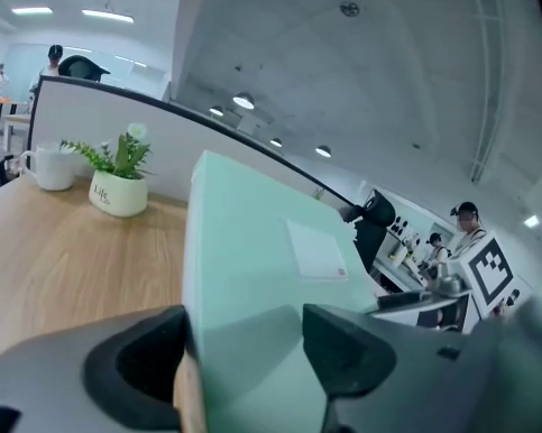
- How far does the green folder seen at (256, 264) lie from the point of view of this shot?
- approximately 0.10 m
- Depth estimate for the spot at (333, 169), please.
- approximately 6.19 m
- Distance, the spot at (229, 85) to the green folder seen at (256, 264)?
- approximately 5.52 m
- Could you estimate how far the spot at (401, 176) is from the camera?
- approximately 4.91 m
- Judge whether the spot at (229, 85) lies more than 2.6 m away from the camera. (Y/N)
- Y
